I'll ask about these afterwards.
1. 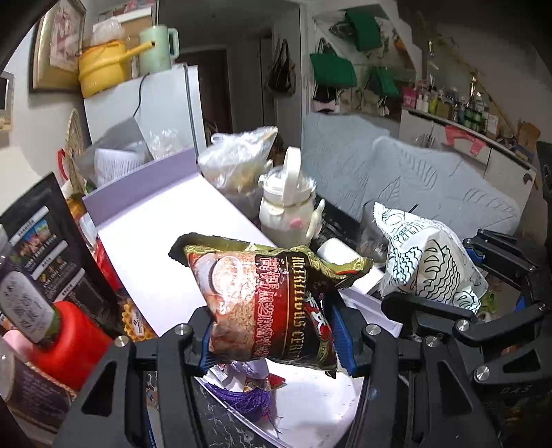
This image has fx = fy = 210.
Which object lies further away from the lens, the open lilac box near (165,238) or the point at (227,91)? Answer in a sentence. Of the open lilac box near (165,238) and the point at (227,91), the camera is farther from the point at (227,91).
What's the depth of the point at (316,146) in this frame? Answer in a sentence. From the viewpoint of this photo, the point at (316,146) is 884 mm away.
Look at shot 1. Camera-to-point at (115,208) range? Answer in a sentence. The distance from the camera to the point at (115,208) comes out to 272 mm.
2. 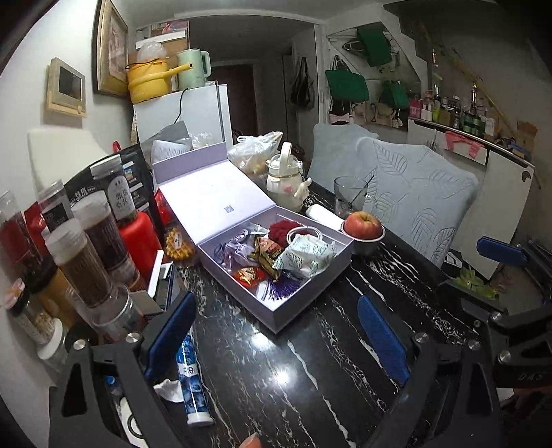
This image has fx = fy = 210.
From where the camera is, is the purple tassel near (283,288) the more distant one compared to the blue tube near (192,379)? Yes.
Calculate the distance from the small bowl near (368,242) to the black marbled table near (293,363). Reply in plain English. Straight-line distance, the small bowl near (368,242) to the black marbled table near (293,363): 259 mm.
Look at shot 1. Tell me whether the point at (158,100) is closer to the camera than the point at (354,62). Yes.
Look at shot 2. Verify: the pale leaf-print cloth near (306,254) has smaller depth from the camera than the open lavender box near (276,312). No.
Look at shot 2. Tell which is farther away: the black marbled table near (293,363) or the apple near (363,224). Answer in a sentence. Measured from the camera, the farther of the black marbled table near (293,363) and the apple near (363,224) is the apple.
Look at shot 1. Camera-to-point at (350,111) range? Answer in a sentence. The depth at the point at (350,111) is 1941 mm.
